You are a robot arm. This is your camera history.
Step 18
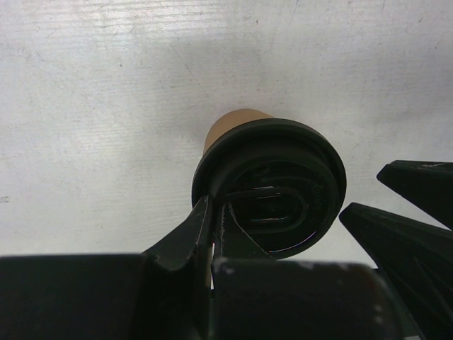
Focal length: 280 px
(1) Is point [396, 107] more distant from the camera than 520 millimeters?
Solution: no
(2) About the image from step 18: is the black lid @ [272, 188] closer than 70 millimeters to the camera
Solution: no
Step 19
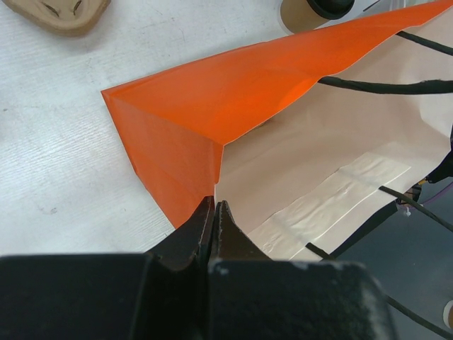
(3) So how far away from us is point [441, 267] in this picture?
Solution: Close to 606 millimeters.
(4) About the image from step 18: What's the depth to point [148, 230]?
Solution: 272 millimeters from the camera.
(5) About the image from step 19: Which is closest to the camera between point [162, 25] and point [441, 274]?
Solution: Looks like point [162, 25].
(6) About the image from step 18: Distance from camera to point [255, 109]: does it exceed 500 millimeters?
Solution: no
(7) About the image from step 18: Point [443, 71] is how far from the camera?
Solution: It's about 240 millimeters away.
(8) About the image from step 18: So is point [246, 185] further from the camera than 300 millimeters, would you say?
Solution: no
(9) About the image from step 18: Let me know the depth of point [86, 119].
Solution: 220 millimeters or so.
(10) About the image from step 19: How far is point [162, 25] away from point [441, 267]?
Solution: Looks like 735 millimeters.
